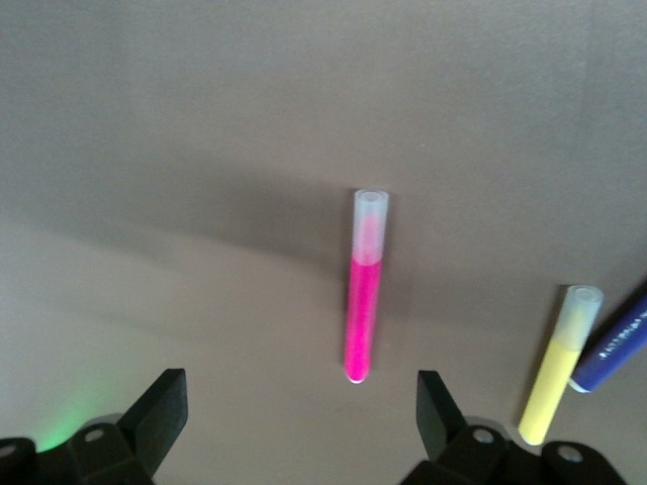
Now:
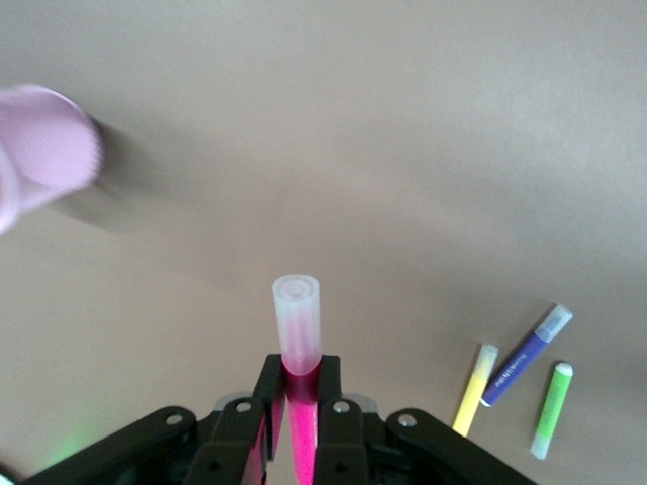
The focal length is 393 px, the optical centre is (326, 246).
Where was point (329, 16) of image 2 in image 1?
out of view
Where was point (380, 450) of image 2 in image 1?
on the gripper
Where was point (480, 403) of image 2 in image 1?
[569, 386]
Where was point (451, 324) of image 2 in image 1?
[502, 254]
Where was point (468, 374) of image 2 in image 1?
[543, 339]
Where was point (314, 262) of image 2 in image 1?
[220, 161]
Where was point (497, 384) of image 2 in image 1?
[603, 356]
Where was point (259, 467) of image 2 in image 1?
on the gripper
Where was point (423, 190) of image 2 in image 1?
out of view
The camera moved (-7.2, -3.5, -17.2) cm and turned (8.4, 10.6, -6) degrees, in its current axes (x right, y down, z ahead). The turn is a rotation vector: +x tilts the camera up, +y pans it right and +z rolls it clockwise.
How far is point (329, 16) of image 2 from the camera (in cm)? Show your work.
In image 1: out of view, so can't triangulate
Depth by eye: about 27.0 cm
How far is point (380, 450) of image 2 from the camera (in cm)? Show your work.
In image 1: it moves with the camera, so can't triangulate
Depth by eye: about 10.8 cm
